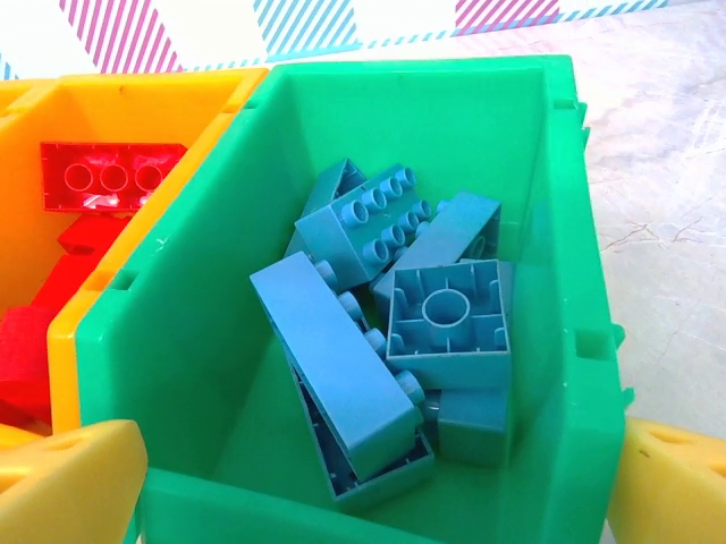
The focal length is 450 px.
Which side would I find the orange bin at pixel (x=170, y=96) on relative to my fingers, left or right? The answer is left.
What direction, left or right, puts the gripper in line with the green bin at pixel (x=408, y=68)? right
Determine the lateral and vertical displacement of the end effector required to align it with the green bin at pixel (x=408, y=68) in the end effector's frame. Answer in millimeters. The gripper should go 19 millimeters to the right and 68 millimeters up.
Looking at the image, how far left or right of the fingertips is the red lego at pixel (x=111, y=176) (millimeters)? It comes to 110 millimeters to the left.
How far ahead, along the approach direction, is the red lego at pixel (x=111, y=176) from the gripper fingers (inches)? It's 4.9 inches.
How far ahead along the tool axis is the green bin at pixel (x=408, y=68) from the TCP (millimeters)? Approximately 130 millimeters.
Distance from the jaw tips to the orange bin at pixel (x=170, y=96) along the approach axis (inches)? Approximately 5.9 inches.
